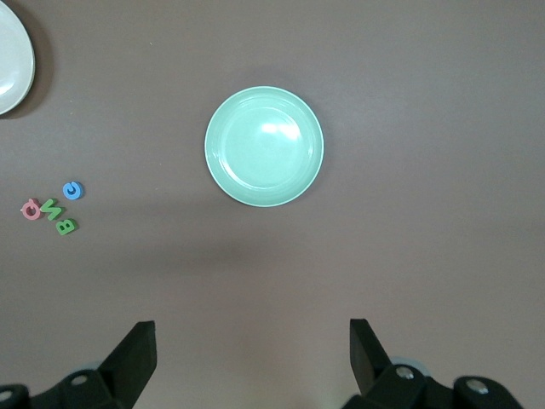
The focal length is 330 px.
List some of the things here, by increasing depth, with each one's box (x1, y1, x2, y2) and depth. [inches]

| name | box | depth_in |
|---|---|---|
| mint green plate | [204, 86, 324, 207] | 22.3 |
| green letter | [40, 199, 64, 221] | 23.1 |
| green letter | [55, 219, 77, 235] | 23.2 |
| pink letter | [20, 199, 43, 221] | 23.3 |

